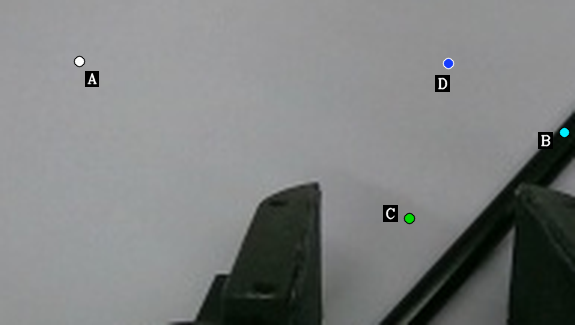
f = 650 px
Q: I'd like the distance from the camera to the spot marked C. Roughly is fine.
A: 4 inches
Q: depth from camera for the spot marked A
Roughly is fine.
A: 5 inches
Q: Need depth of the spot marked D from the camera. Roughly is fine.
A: 5 inches
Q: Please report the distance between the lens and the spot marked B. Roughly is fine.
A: 5 inches
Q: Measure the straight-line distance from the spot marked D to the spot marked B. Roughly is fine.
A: 1 inch
